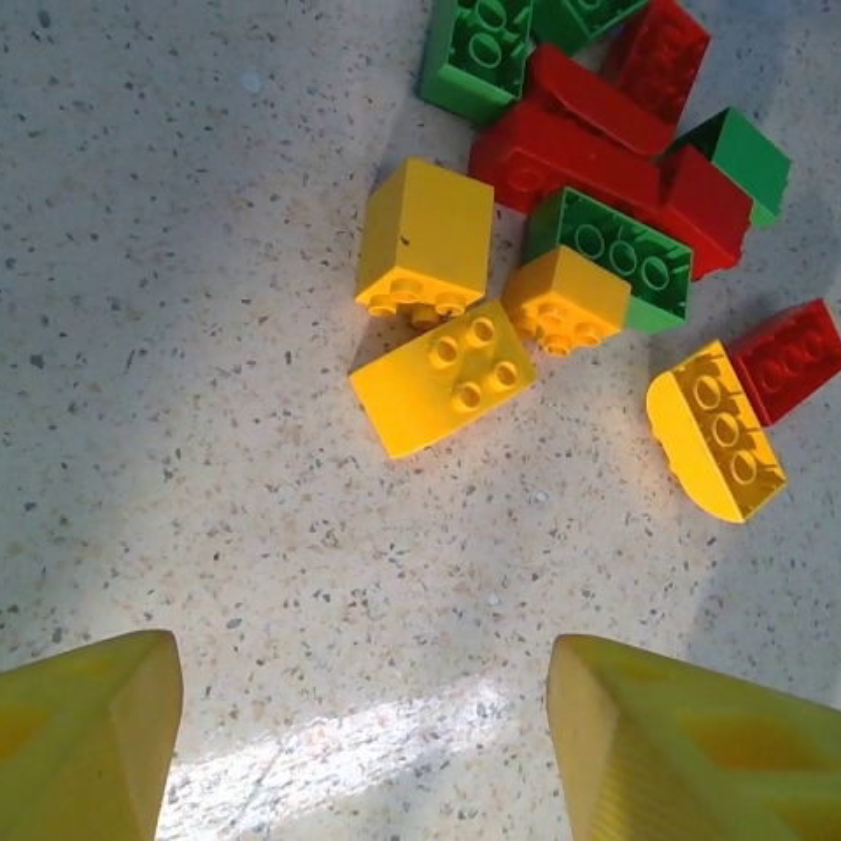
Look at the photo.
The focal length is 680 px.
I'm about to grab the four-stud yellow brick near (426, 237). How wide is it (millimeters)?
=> 42 mm.
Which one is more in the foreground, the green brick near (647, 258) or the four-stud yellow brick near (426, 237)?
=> The four-stud yellow brick.
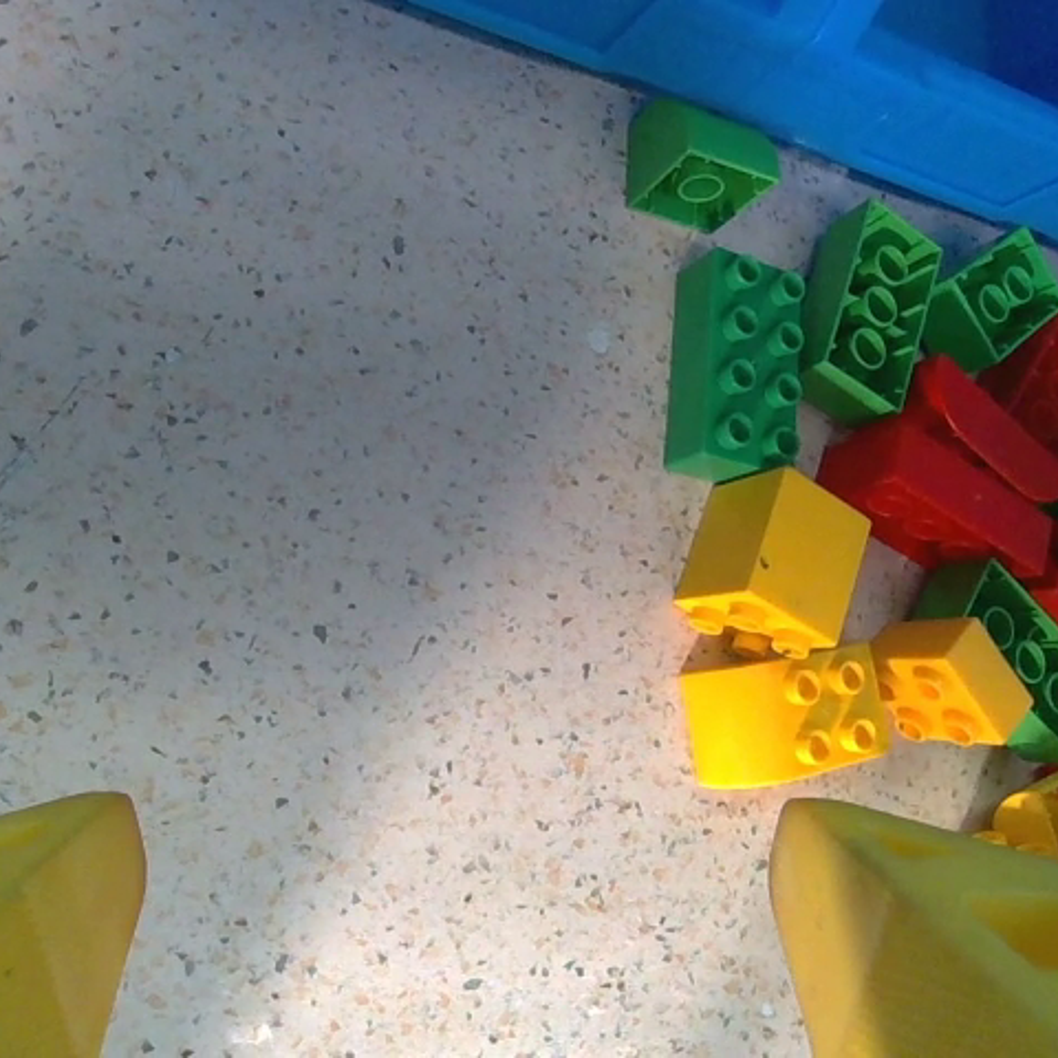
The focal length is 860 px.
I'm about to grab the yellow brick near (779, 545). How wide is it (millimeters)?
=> 43 mm.
